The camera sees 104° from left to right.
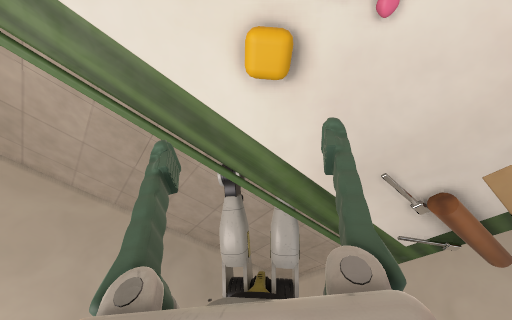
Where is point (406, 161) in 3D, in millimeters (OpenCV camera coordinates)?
(291, 3, 388)

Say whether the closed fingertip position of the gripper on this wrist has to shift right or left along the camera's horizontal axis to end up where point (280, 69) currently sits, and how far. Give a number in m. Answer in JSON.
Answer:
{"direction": "right", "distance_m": 0.040}

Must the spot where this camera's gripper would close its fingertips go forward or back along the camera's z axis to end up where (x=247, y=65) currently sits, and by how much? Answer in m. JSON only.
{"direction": "forward", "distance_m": 0.097}

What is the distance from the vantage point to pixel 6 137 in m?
1.426

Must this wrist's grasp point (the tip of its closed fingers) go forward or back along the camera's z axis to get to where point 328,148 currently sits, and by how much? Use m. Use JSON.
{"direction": "back", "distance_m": 0.041}

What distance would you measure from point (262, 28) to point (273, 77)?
59 mm

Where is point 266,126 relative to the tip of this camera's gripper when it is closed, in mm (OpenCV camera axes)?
(26, -47, 186)

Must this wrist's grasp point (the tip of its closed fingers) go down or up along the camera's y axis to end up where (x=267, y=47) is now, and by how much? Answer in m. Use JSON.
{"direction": "up", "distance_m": 0.128}

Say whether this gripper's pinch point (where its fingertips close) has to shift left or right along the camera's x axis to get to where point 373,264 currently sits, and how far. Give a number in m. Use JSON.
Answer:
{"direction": "right", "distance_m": 0.045}

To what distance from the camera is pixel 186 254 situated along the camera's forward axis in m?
1.981

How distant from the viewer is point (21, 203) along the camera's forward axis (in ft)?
4.785

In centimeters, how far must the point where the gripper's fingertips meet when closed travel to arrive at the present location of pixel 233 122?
19.7

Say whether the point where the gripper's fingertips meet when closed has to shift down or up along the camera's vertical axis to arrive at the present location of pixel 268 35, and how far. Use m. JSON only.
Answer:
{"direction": "up", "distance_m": 0.140}

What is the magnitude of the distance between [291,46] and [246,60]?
6.1cm

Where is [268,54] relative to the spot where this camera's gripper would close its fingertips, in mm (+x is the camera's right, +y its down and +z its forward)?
(23, -122, 81)

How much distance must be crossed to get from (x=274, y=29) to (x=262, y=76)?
5.6 centimetres

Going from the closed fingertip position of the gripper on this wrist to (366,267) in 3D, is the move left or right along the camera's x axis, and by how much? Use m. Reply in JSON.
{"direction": "right", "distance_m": 0.042}

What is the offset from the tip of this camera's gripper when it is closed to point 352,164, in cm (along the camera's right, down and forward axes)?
(6.3, 1.6, -6.0)

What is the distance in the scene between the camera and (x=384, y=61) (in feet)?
0.929

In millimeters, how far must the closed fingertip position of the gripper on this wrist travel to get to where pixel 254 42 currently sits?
154
